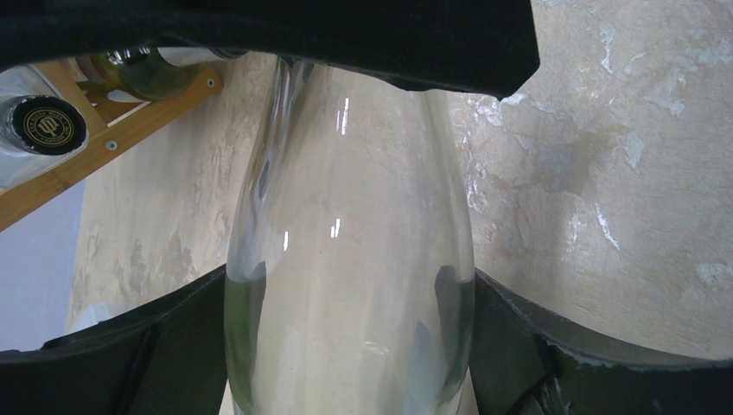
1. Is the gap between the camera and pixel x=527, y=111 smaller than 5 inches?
No.
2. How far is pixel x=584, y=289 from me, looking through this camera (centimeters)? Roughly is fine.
18
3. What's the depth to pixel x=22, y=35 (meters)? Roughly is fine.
0.04
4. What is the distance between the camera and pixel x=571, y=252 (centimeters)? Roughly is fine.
18
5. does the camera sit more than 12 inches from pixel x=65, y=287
Yes.
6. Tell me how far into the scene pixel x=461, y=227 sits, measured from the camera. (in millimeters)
211
